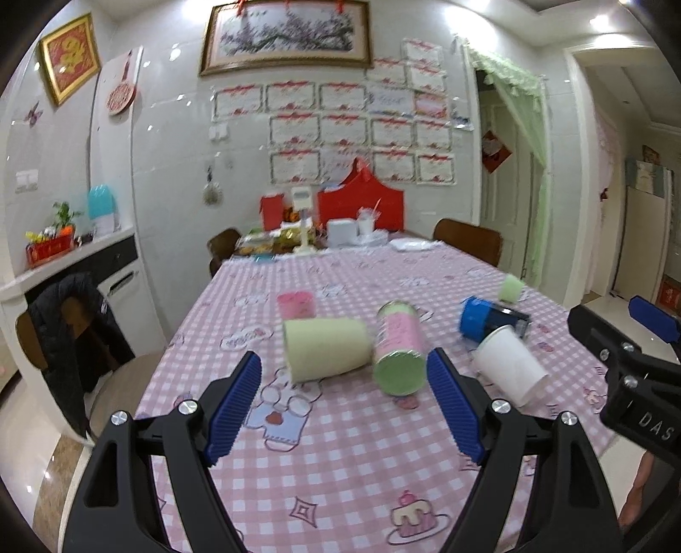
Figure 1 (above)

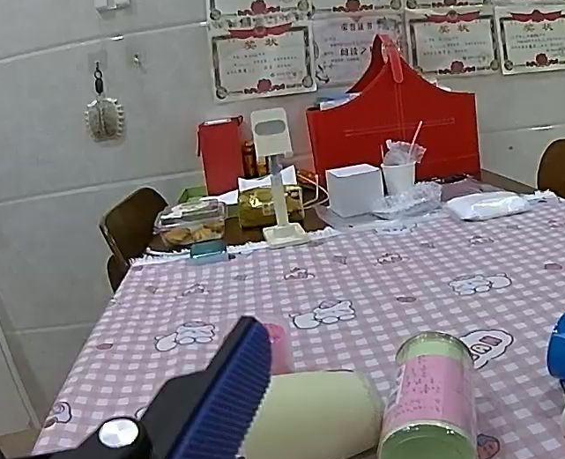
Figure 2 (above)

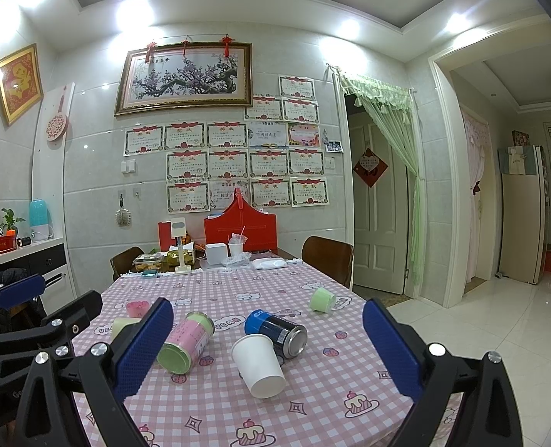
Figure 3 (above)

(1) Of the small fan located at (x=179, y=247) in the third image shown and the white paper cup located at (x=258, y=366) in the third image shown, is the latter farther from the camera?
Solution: No.
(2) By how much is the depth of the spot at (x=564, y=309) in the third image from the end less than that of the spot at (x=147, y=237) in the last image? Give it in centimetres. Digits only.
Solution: 95.1
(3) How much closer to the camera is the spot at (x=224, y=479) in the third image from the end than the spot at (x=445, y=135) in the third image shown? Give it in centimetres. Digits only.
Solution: 150.1
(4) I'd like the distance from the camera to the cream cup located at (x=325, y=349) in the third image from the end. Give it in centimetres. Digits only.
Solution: 29.9
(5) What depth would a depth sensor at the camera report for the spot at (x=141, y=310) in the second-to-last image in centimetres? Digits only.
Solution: 77.2
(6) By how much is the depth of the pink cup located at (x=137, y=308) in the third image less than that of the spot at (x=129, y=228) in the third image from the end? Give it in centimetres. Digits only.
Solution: 64.1
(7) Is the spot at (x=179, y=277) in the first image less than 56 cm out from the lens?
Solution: No.
